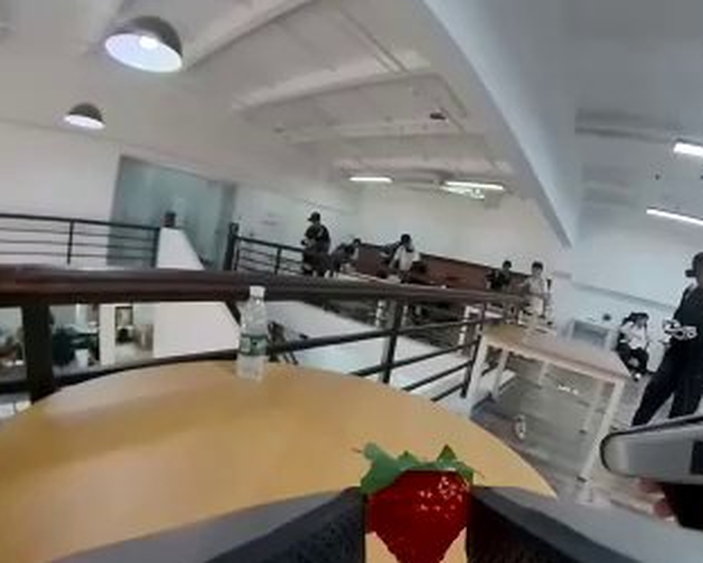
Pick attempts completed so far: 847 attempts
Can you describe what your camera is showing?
I see my gripper over a round table by a dark railing, with a clear bottle near the table's edge and several people around tables in a large white room.
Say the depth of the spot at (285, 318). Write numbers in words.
five hundred forty-eight centimetres
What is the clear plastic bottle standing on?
The round wooden-topped table
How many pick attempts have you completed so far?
I have completed 847 pick attempts so far.
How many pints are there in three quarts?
Six pints
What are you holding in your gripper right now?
A red strawberry with green leaves
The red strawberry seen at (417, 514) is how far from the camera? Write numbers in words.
nine centimetres
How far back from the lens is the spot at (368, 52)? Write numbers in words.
four hundred three centimetres
